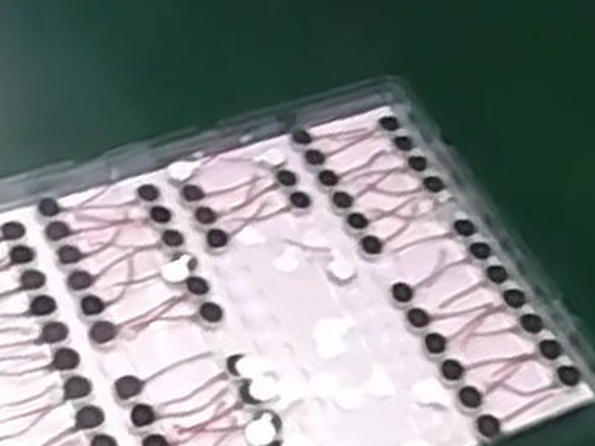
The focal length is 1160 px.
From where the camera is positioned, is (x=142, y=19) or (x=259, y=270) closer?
(x=259, y=270)

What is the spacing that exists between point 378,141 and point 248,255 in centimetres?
7.8

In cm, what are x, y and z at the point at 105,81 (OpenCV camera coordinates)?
(-8.7, -6.4, 53.6)

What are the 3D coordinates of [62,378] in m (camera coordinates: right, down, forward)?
(-0.076, 0.050, 0.377)

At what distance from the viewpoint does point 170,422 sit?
1.215 feet

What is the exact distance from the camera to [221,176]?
441 mm

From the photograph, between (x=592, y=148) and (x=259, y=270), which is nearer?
(x=259, y=270)

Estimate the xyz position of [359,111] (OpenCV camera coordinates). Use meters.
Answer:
(0.025, -0.045, 0.470)

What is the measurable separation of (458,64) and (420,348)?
24.9cm

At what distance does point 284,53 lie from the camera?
57.9cm

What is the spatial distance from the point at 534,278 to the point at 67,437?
17.3cm

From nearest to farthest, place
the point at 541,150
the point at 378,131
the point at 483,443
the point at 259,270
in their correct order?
the point at 483,443, the point at 259,270, the point at 378,131, the point at 541,150

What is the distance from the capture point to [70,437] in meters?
0.364

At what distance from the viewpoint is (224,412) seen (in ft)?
1.218

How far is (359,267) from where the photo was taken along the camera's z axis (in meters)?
0.417

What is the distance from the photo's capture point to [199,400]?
1.232 feet

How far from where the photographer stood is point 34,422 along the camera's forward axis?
36.6cm

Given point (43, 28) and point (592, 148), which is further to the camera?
point (592, 148)

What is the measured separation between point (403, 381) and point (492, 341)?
0.037m

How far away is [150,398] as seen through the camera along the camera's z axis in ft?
1.233

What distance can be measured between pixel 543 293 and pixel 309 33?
0.224m

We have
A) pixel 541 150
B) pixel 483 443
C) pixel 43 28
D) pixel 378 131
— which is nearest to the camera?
pixel 483 443

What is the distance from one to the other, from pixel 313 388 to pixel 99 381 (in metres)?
0.070
